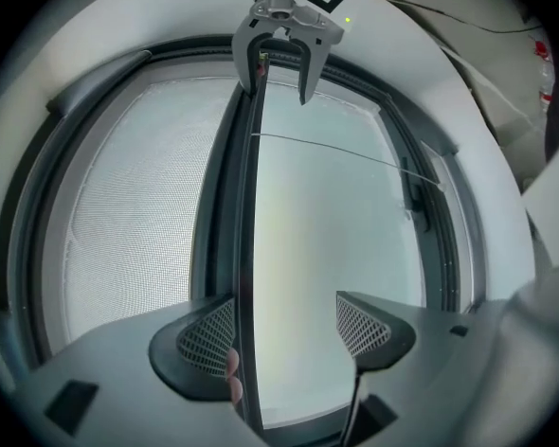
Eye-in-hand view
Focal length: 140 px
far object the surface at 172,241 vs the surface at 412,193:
The surface at 412,193
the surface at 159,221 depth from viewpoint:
168 mm
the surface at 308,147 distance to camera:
258 mm
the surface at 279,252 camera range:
190 mm
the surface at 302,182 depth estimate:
230 mm
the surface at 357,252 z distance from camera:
214 mm
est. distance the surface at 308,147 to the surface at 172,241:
278 mm
